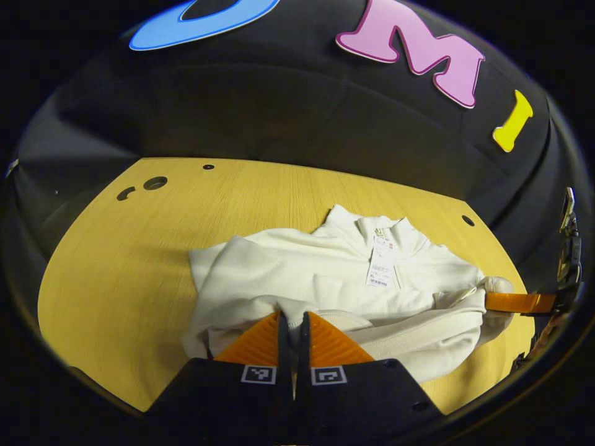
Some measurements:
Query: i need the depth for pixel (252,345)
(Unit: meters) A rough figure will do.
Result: Close to 0.08 m.
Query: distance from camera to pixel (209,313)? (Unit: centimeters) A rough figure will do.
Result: Maybe 16 cm.
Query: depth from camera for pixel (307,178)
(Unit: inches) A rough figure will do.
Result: Roughly 17 in from the viewpoint.
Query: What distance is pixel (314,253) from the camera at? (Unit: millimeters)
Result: Maybe 256 mm.
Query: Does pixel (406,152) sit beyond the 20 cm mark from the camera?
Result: Yep.
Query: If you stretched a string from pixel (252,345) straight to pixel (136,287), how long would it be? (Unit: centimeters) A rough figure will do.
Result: ~19 cm
